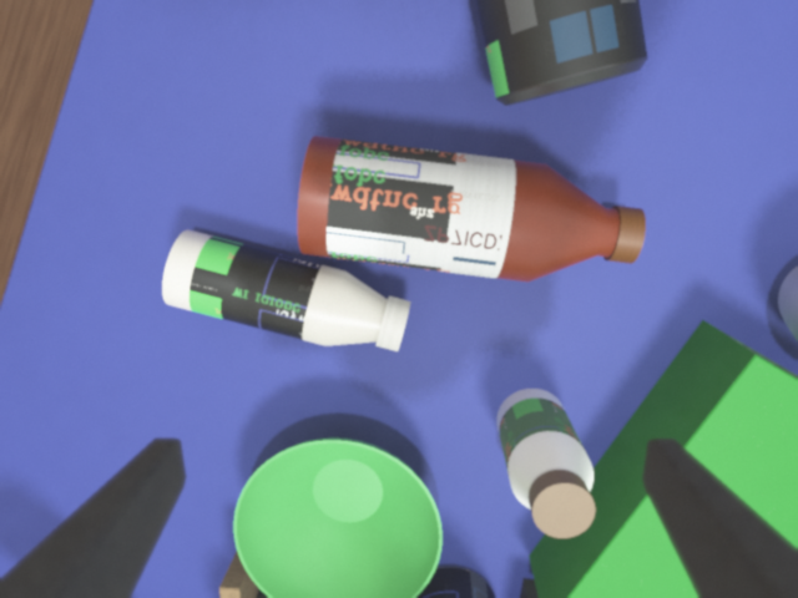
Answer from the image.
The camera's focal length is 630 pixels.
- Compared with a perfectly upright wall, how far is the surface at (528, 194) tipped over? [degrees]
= 59
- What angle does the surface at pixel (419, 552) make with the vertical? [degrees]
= 33
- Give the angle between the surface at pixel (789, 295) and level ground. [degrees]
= 75
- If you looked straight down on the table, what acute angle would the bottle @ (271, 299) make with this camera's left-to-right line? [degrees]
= 15
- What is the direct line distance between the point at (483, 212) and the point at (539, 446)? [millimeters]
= 125
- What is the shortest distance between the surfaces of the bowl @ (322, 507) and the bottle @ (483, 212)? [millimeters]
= 102
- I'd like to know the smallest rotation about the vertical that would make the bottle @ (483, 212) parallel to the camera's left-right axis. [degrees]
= 7
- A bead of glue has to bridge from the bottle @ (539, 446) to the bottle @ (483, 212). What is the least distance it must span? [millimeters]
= 77
